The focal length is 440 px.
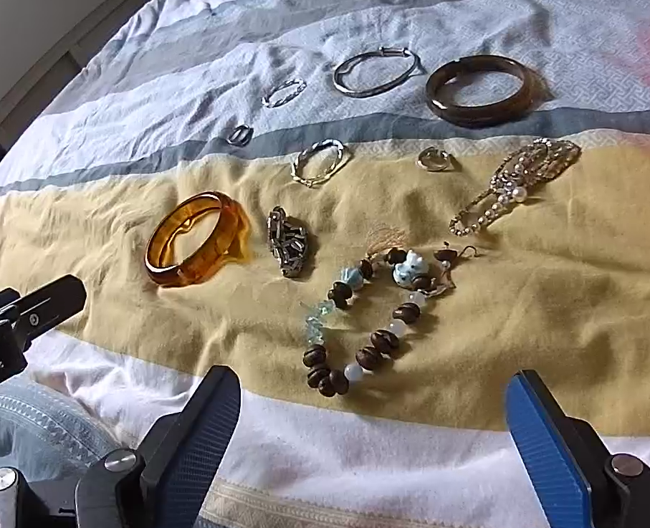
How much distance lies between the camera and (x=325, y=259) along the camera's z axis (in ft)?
0.769

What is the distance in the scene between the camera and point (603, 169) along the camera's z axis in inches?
7.48

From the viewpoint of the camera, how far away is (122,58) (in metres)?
0.766

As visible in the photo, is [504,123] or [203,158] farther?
[203,158]

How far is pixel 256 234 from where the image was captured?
0.883ft

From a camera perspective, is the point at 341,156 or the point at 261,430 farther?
the point at 341,156

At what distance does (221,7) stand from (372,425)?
0.776 m

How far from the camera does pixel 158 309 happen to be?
0.870 feet

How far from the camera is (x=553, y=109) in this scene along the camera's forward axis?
228 mm

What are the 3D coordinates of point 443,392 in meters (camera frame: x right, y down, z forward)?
(0.046, 0.052, 0.167)

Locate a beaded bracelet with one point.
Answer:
(370, 322)

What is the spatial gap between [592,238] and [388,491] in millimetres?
141

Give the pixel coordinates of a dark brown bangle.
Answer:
(481, 89)

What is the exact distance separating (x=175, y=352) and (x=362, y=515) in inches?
5.74

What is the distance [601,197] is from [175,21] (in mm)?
882

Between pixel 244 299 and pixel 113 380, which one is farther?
pixel 113 380

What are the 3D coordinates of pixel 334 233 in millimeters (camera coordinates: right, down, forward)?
(5, -16, 242)

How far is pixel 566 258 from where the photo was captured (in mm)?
178

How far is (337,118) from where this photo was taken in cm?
30.6
